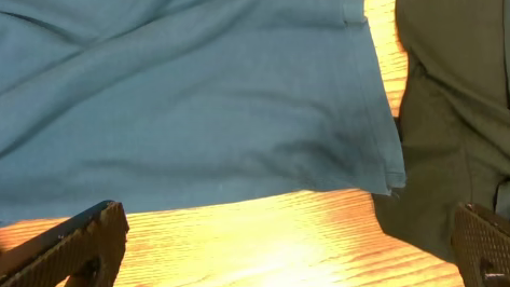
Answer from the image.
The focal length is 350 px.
[request] From the gripper's fingertips, is the cloth at pixel <165, 84> farther than 66 centimetres away in a straight line? (Y/N)
[reply] N.
[request] in the frame, does the cloth at pixel <165, 84> sit left or right of the black garment at pixel <457, 126>?
[reply] Left.
